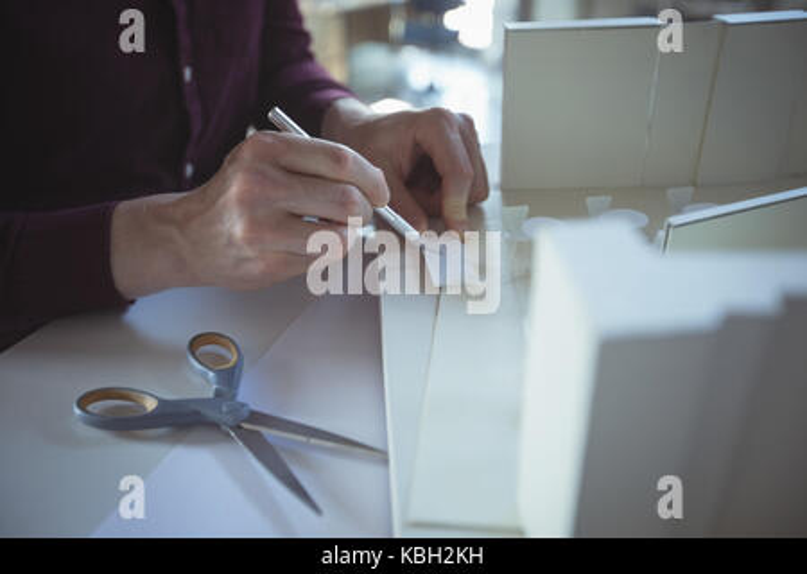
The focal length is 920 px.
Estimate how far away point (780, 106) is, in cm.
67.4
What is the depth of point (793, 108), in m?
0.677
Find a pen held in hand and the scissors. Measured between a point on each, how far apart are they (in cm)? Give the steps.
Pen held in hand: at (381, 212), depth ≈ 61.2 cm
Scissors: at (217, 411), depth ≈ 51.2 cm
Offset across the image ≈ 14.8 cm
Depth offset = 61.2 - 51.2 = 10.0 cm
Straight-line distance = √(offset across the image² + depth offset²) = √(14.8² + 10.0²) = 17.9 cm
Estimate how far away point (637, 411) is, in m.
0.368
